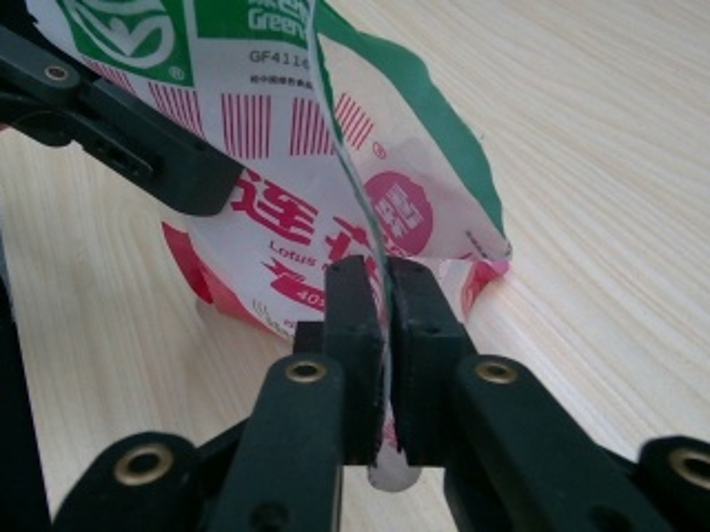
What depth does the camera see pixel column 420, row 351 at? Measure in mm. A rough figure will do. 79 millimeters
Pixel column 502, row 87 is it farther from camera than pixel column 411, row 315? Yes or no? yes
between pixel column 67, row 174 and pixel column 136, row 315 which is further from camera pixel column 67, row 174
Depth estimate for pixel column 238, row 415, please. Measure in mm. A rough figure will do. 202 millimeters
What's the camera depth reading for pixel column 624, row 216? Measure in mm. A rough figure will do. 262 millimeters
